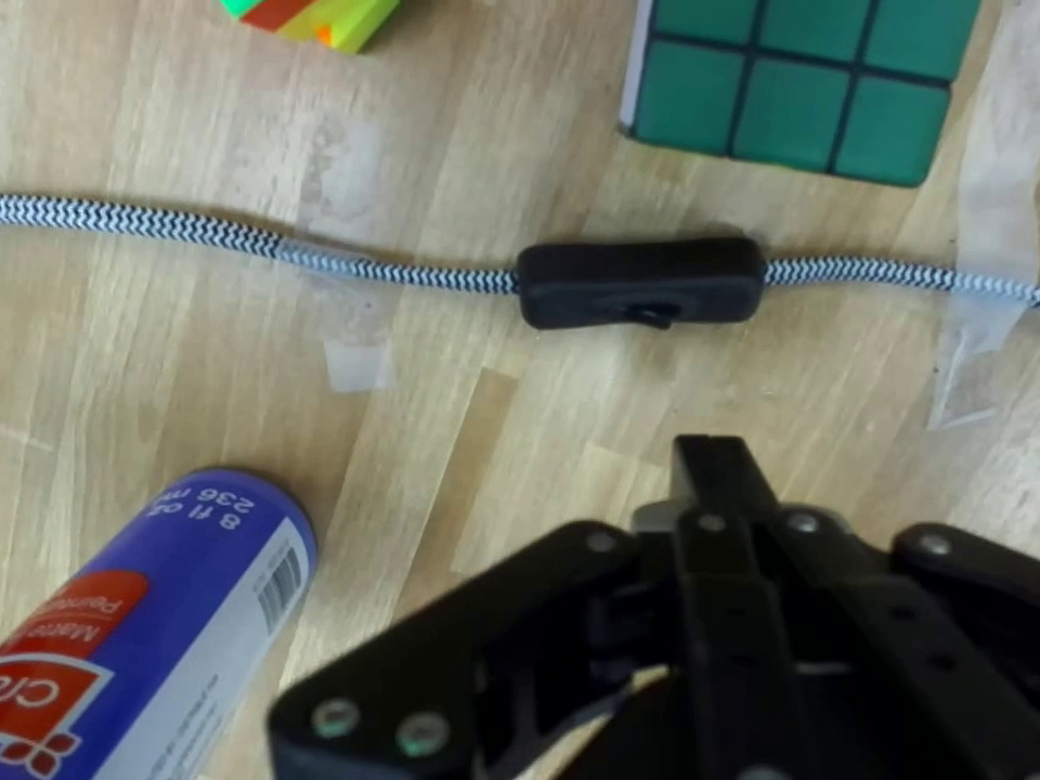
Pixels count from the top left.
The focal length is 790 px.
[request] Quick check: width of the black inline switch at 662,283? Give it in cm. Just the number.
[reply] 1.9
[request] Which of the two, the black inline switch at 662,283 or the green-faced puzzle cube, is further from the camera?
[reply] black inline switch
[request] Report the longest visible dimension of the black inline switch at 662,283. Give it in cm. Just the number.
[reply] 5.8
[request] Distance of the black inline switch at 662,283 relative to the green-faced puzzle cube at 787,82? Give it in cm. Just the number.
[reply] 5.8
